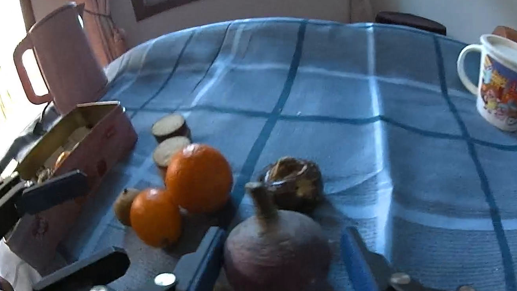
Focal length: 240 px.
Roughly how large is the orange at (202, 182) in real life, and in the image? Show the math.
Real span: about 4.5 cm
Edges: (181, 151), (219, 208)
Apparent span = sqrt((219 - 181)^2 + (208 - 151)^2) = 69 px
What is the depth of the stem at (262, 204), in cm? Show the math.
Real span: about 1.9 cm
Edges: (251, 182), (271, 222)
Apparent span = sqrt((271 - 251)^2 + (222 - 182)^2) = 45 px
Depth = focal length * real span / apparent span = 240 * 1.9 / 45 = 10.1 cm
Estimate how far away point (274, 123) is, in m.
0.231
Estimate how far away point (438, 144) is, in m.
0.191
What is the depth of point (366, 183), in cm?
16.4
